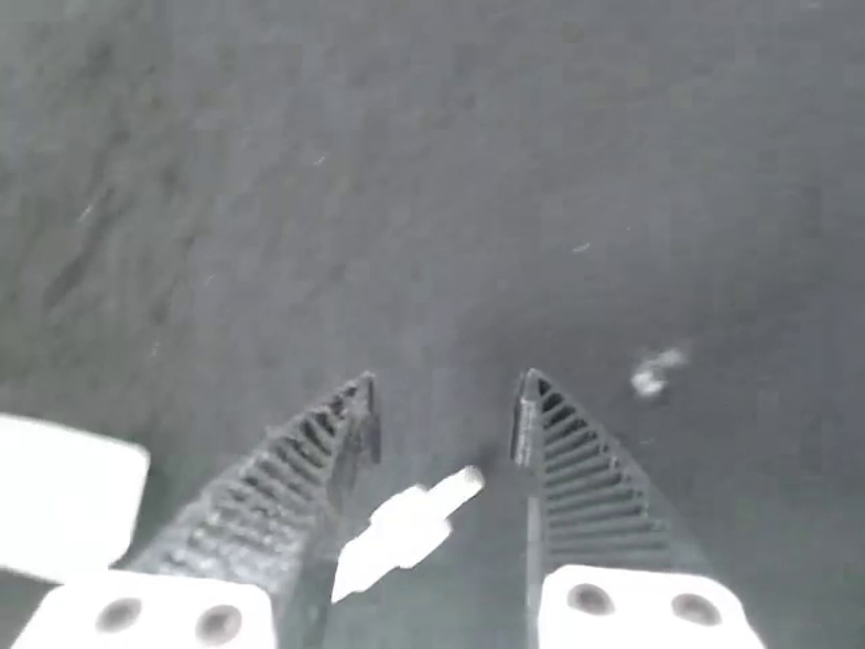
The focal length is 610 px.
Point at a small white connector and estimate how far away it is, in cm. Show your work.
Position in the image: (407, 525)
Opposite edges: (381, 506), (423, 558)
Size in pixels = sqrt((423 - 381)^2 + (558 - 506)^2) = 67 px
Real size: about 1.7 cm
Depth = focal length * real size / size in pixels = 610 * 1.7 / 67 = 15.5 cm
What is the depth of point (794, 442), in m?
0.14
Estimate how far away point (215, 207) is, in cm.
16.2
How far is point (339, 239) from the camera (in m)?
0.16
